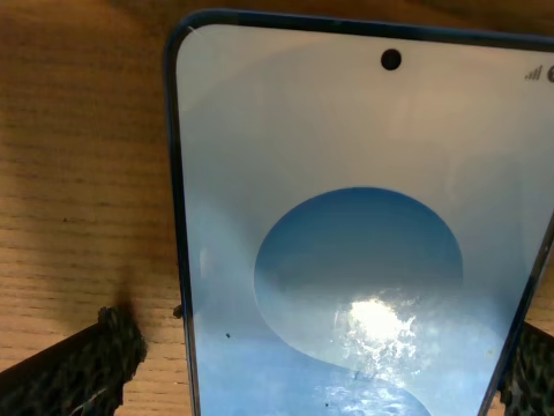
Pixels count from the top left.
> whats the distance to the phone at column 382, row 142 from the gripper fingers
approx 5.4 cm
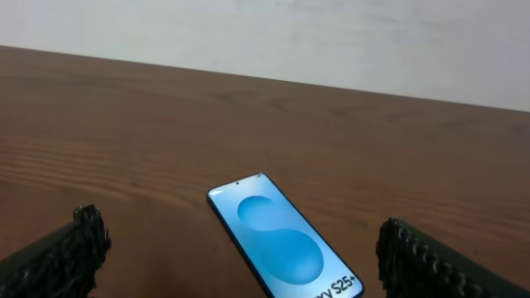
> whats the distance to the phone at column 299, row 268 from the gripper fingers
approx 19.8 cm
